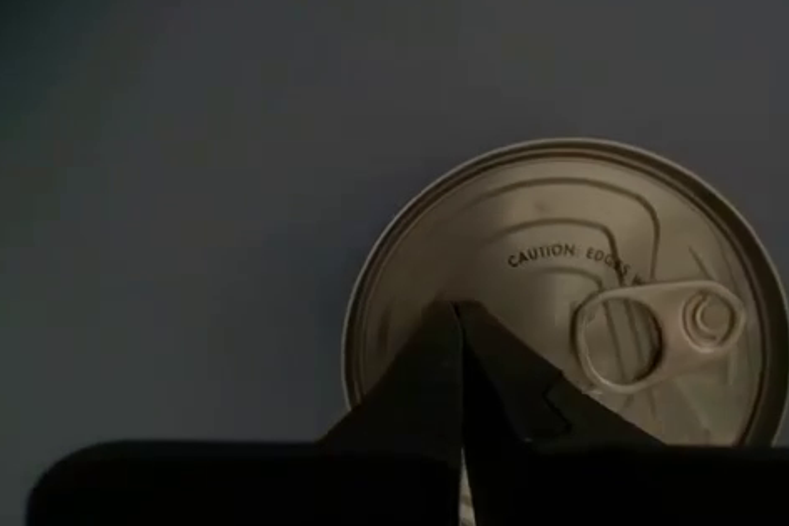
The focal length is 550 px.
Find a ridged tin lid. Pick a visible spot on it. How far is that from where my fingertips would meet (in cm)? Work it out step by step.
Where the fingertips would meet: at (451, 323), depth: about 10.9 cm
Ridged tin lid: at (595, 263), depth: about 11.8 cm
Forward = object depth - fingertip depth = 11.8 - 10.9 = 0.9 cm
Right of the fingertips: about 3.2 cm
Down from the fingertips: about -1.2 cm
Total distance = sqrt(forward^2 + right^2 + down^2) = sqrt(0.9^2 + 3.2^2 + (-1.2)^2) = 3.5 cm
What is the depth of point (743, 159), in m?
0.126
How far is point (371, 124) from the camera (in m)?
0.130
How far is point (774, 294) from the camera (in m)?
0.119
